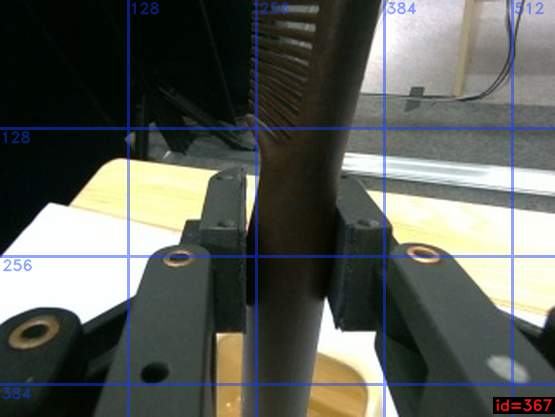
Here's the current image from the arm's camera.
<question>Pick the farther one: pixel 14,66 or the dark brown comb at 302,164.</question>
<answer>My answer is pixel 14,66.</answer>
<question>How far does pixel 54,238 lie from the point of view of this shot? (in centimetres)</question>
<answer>Somewhere near 40.2 cm.</answer>
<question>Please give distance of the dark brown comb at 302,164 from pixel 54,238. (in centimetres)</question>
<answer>About 41.4 cm.</answer>
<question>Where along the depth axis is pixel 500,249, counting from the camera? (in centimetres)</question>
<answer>30.6 cm from the camera.</answer>
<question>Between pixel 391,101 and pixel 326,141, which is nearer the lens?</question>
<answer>Going with pixel 326,141.</answer>
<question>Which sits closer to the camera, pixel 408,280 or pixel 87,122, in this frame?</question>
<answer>Pixel 408,280, it seems.</answer>
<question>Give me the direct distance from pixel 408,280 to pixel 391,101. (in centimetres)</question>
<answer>Somewhere around 149.8 cm.</answer>
